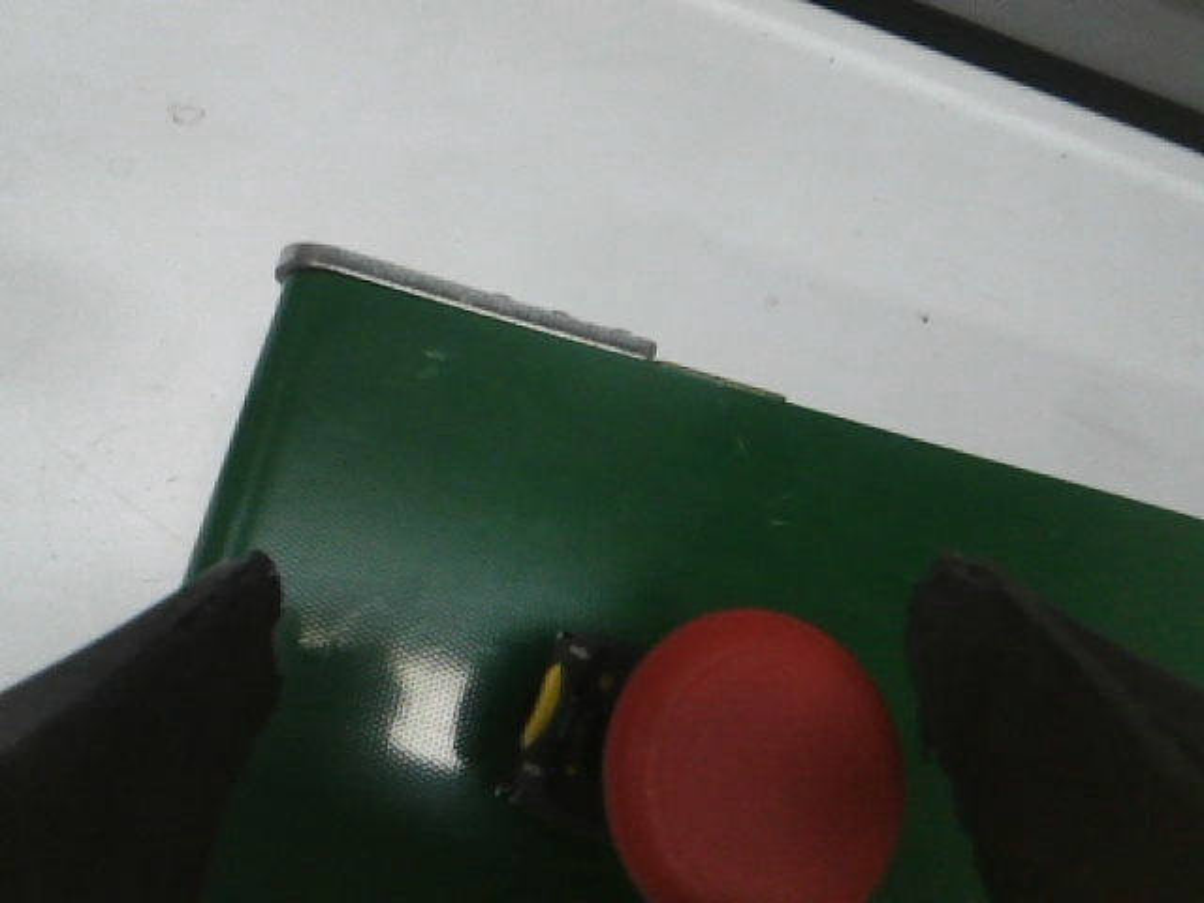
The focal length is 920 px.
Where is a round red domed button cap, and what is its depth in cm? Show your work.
Location: (755, 766)
Endpoints: (606, 756), (900, 756)
Size in the image = 900 − 606 = 294 px
Real size ≈ 3.9 cm
Depth = focal length × real size / size in the image = 920 × 3.9 / 294 = 12.2 cm
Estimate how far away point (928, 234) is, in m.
0.32
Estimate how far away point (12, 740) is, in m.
0.07
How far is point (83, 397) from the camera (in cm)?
23.6
